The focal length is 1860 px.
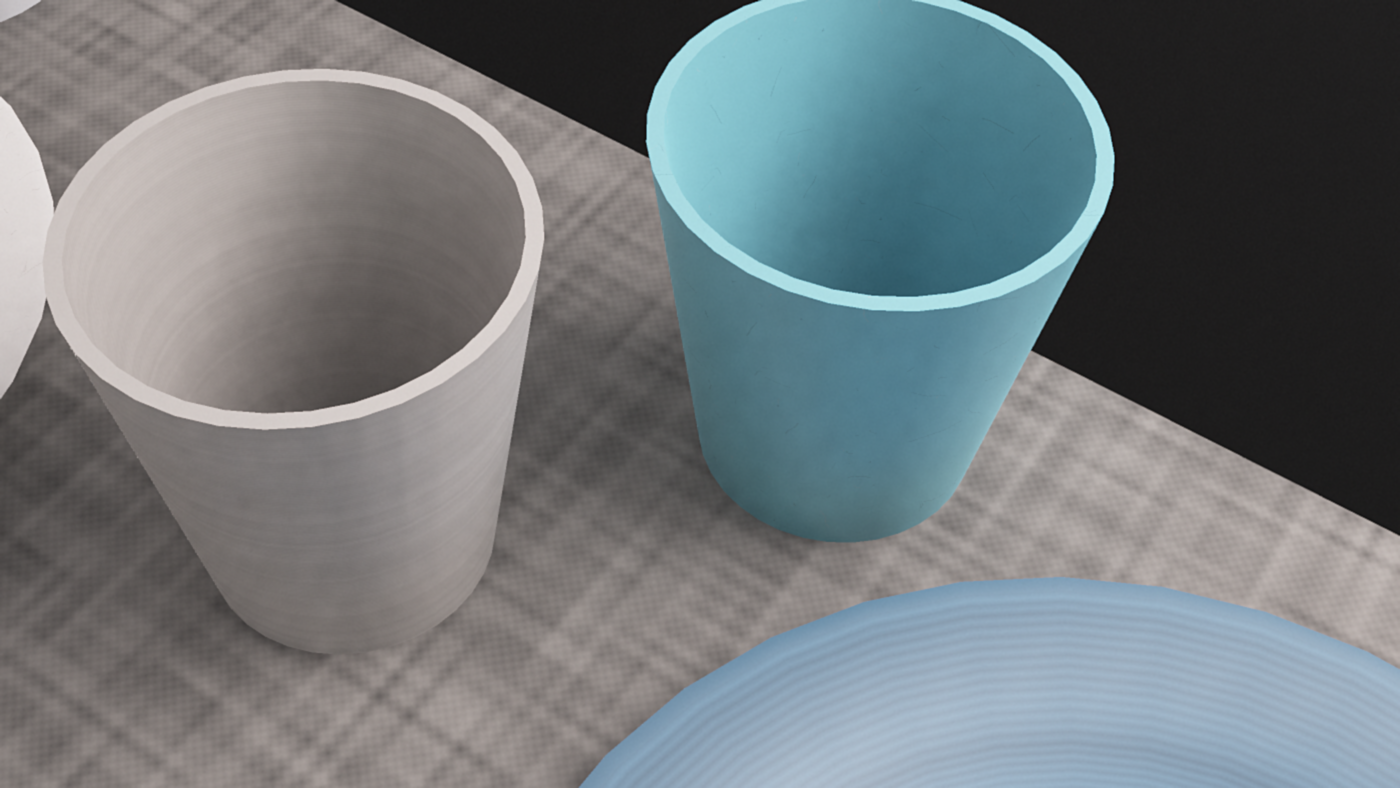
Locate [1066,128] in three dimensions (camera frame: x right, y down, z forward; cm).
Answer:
(6.7, -4.8, 33.8)

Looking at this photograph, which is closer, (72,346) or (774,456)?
(72,346)

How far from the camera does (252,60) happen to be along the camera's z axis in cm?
45.7

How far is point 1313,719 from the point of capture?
33.7cm

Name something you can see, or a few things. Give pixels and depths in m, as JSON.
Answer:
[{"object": "cup", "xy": [305, 308], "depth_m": 0.361}]

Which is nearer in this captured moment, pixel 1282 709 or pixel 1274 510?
pixel 1282 709

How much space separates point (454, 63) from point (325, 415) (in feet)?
0.647

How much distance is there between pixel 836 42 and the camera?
14.01 inches

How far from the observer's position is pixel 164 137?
322 mm

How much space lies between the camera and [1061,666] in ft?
1.121

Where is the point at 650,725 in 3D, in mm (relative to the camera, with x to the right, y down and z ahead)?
(-9, 58, 327)

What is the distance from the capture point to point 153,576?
14.28 inches

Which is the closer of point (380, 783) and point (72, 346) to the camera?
point (72, 346)

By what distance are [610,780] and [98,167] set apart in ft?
0.444

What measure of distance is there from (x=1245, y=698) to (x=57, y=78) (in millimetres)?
308

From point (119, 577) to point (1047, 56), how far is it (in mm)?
203

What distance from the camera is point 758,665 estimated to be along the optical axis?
33.5cm

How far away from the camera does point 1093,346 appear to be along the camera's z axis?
0.923m
